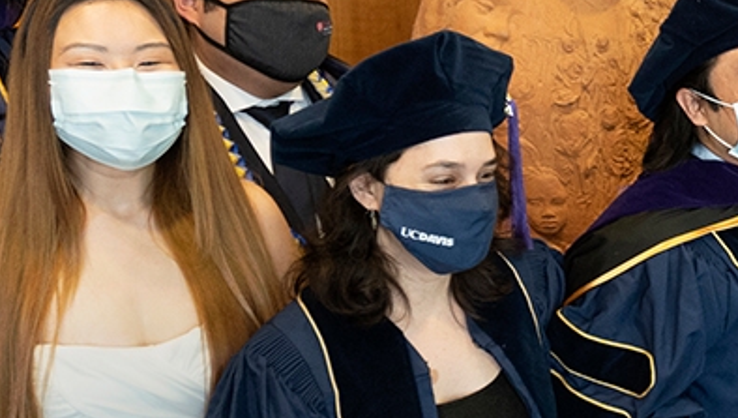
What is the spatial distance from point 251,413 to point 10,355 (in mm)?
377

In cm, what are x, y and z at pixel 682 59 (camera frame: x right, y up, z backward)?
(56, 27, -241)

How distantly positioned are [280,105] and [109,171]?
0.76 meters

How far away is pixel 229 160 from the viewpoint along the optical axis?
2.25m

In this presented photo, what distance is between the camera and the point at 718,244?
93.2 inches

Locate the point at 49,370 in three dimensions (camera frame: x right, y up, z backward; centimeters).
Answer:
(-47, -24, -209)

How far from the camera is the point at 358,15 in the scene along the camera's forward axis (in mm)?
4777

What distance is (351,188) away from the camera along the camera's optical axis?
206cm

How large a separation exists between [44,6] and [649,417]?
3.87ft

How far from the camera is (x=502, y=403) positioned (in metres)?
2.09

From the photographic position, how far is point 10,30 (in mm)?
2828

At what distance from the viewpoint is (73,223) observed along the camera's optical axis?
7.10 feet

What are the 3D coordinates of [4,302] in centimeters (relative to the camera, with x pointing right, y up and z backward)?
(-53, -14, -207)

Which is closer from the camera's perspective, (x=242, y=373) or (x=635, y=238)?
(x=242, y=373)

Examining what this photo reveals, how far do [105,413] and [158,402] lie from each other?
0.08 meters

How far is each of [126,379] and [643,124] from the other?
166cm

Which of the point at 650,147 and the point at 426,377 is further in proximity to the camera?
the point at 650,147

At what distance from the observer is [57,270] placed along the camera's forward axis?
212cm

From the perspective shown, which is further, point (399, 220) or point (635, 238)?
point (635, 238)

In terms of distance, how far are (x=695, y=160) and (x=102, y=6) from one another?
1076mm

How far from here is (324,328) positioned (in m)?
2.00
